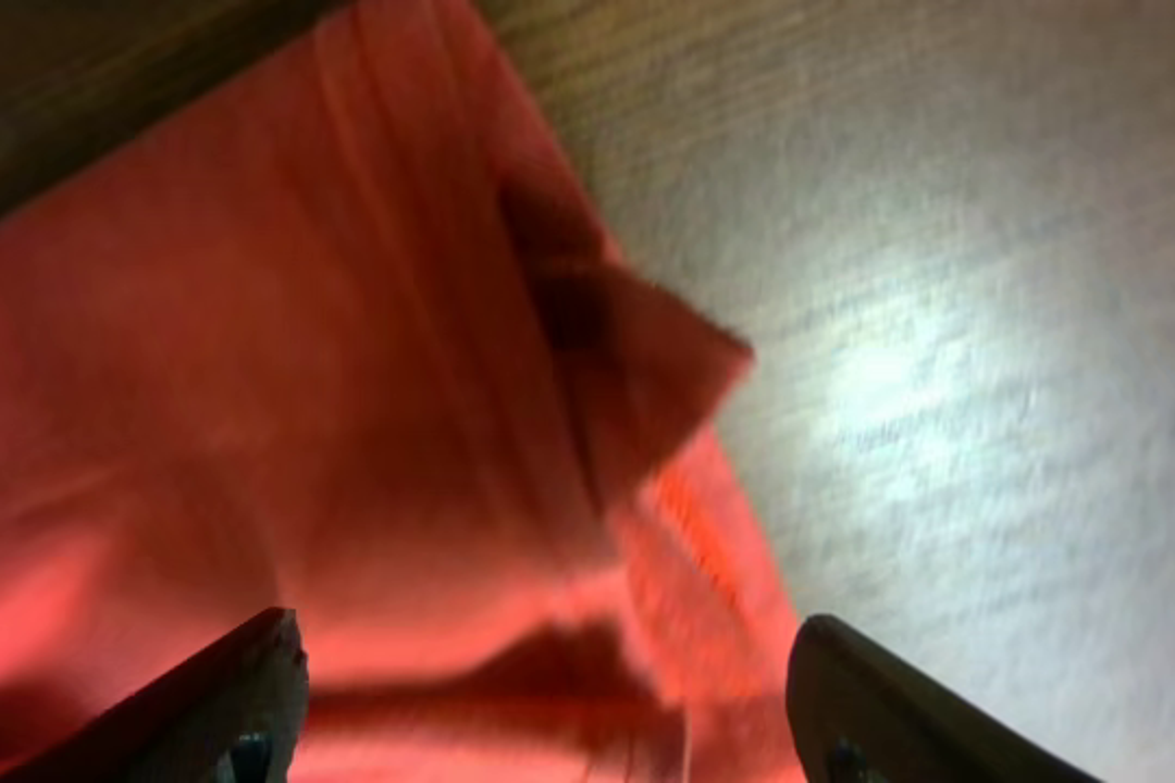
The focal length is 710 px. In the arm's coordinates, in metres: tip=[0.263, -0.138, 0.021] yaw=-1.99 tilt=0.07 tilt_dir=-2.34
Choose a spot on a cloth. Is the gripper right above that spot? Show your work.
Cloth: at (299, 377)
Spot straight below the gripper: (537, 552)
Gap right in the image ≈ -0.034 m
Gap up in the image ≈ 0.030 m
Image right, in the arm's axes = (cos(yaw), sin(yaw)) = (cos(-1.99), sin(-1.99)) = (-0.407, -0.913)
Image up, in the arm's axes = (-sin(yaw), cos(yaw)) = (0.913, -0.407)
Move = gap right * image right + gap up * image up = -0.034 * (-0.407, -0.913) + 0.030 * (0.913, -0.407) = (0.041, 0.019) m
Target = tip + move = (0.263, -0.138) + (0.041, 0.019) = (0.304, -0.119) m
Length of the move = sqrt(0.041^2 + 0.019^2) = 0.045 m
Lined up (within 0.02 m)? 0.045 >= 0.02, so no
